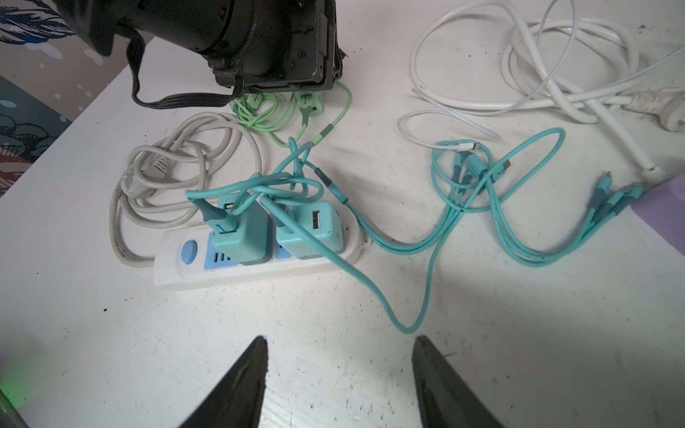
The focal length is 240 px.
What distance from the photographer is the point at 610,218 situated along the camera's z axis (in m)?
0.190

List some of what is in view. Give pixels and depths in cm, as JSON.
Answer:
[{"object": "empty USB port", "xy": [316, 220], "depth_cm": 16.2}, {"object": "white power strip", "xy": [252, 270], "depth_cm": 20.3}]

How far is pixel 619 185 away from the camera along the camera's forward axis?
20.5cm

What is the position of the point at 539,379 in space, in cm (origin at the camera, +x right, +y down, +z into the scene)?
(13.6, 10.9, 16.5)

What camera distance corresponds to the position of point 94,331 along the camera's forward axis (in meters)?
0.238

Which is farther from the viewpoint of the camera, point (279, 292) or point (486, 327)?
point (279, 292)

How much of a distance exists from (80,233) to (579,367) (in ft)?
1.650

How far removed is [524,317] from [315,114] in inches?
10.62

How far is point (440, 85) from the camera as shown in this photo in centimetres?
28.3

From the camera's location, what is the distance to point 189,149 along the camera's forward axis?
0.316 m

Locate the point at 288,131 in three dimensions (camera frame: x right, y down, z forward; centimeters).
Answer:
(-6.6, -9.2, 29.8)

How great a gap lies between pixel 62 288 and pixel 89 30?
0.299 meters

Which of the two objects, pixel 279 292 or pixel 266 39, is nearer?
pixel 266 39

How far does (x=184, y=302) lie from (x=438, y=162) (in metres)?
0.282

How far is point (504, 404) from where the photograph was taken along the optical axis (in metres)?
0.163

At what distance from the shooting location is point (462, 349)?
0.179 m

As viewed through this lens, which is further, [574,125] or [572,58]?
[572,58]

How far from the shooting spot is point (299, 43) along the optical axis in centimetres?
18.3
